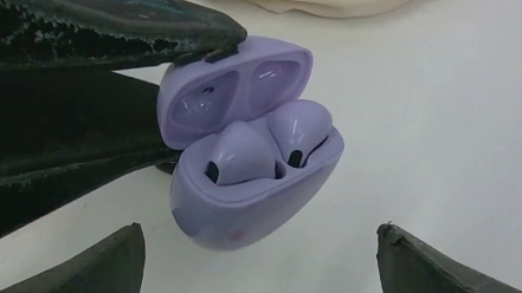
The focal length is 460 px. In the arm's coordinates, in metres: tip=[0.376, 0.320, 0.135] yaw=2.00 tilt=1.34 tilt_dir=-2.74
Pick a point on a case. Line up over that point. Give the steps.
Case: at (242, 210)
Spot straight below the gripper: (260, 233)
Gap right in the image ≈ -0.008 m
Gap up in the image ≈ -0.014 m, ignoring height (the point only appears above the landing spot because of the viewpoint)
Image right, in the arm's axes = (cos(yaw), sin(yaw)) = (cos(2.00), sin(2.00)) = (-0.416, 0.909)
Image up, in the arm's axes = (-sin(yaw), cos(yaw)) = (-0.909, -0.416)
Move = gap right × image right + gap up × image up = -0.008 × (-0.416, 0.909) + (-0.014) × (-0.909, -0.416) = (0.016, -0.001) m
Target = tip + move = (0.376, 0.320) + (0.016, -0.001) = (0.392, 0.319) m
Distance to move = √(0.016² + (-0.001)²) = 0.016 m
Already lined up (within 0.02 m)? 0.016 < 0.02, so yes
